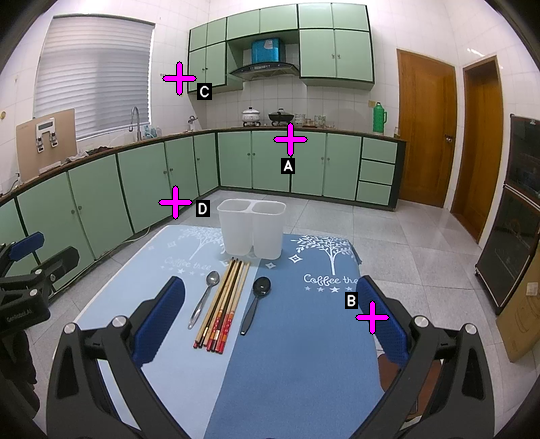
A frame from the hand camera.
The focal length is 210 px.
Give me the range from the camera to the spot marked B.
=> 9 centimeters.
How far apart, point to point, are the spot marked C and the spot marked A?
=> 174 centimeters.
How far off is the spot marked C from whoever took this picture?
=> 206 centimeters.
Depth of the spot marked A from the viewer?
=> 206 centimeters.
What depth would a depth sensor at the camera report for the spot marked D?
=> 186 centimeters.
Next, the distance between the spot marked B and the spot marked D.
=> 204 centimeters.
